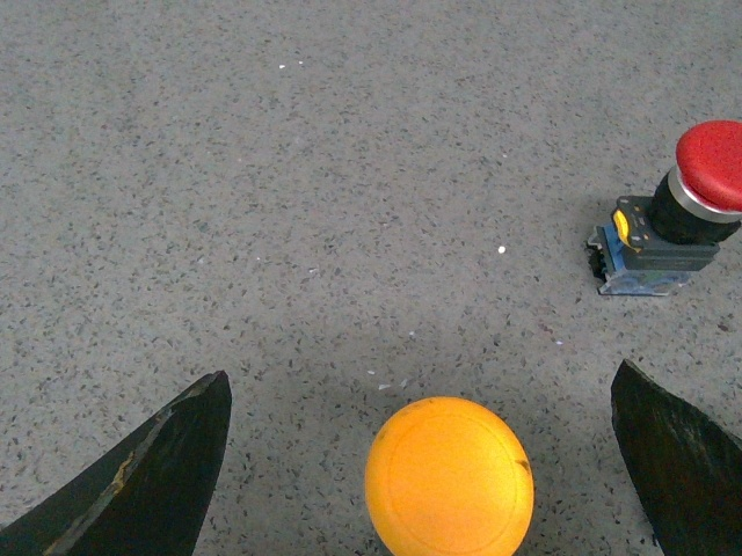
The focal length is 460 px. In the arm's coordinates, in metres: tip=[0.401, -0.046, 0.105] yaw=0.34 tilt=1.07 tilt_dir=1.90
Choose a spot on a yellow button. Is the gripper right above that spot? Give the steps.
Yellow button: pixel (451, 475)
Spot straight below the gripper: (406, 393)
Gap right in the picture ~ 0.009 m
Gap up in the picture ~ -0.018 m
Picture right, in the arm's axes = (cos(yaw), sin(yaw)) = (cos(0.34), sin(0.34)) = (0.943, 0.333)
Picture up, in the arm's axes = (-sin(yaw), cos(yaw)) = (-0.333, 0.943)
Move = gap right * picture right + gap up * picture up = 0.009 * (0.943, 0.333) + (-0.018) * (-0.333, 0.943) = (0.014, -0.014) m
Goal = tip + move = (0.401, -0.046) + (0.014, -0.014) = (0.415, -0.060) m
Distance to move = sqrt(0.014**2 + (-0.014)**2) = 0.01980 m
Lined up (within 0.02 m)? 0.01980 < 0.02, so yes
